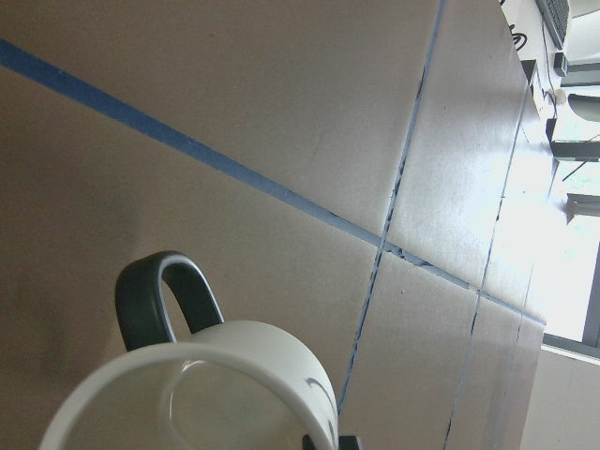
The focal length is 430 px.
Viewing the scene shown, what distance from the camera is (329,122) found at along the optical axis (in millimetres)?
349

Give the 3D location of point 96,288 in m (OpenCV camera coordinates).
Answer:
(-0.103, 0.031, 0.220)

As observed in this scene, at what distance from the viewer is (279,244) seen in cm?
32.5

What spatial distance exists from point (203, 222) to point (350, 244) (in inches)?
6.68

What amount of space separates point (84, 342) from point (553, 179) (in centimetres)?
112.9

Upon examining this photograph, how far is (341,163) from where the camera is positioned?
0.37 metres

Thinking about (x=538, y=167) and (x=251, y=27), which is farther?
(x=538, y=167)

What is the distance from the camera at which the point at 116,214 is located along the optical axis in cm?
22.3

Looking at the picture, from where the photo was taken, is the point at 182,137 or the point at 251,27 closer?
the point at 182,137

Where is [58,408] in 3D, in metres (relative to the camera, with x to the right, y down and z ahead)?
(-0.119, 0.090, 0.214)

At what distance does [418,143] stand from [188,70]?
0.30 meters

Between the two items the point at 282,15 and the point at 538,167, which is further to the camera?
the point at 538,167

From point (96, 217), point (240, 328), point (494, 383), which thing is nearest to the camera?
point (240, 328)

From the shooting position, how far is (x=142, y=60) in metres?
0.22

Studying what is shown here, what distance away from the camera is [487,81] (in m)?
0.61

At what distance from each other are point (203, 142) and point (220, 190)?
0.03 m

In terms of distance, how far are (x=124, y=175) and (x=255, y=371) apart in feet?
0.46

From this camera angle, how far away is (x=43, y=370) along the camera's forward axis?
0.676 ft

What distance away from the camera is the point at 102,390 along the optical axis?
12.8cm

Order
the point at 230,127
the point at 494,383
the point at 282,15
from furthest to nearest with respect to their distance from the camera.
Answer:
the point at 494,383 → the point at 282,15 → the point at 230,127

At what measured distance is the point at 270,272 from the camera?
1.053 ft

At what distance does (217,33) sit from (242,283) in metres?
0.16

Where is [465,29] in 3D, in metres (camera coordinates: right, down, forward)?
(0.202, -0.241, 0.529)
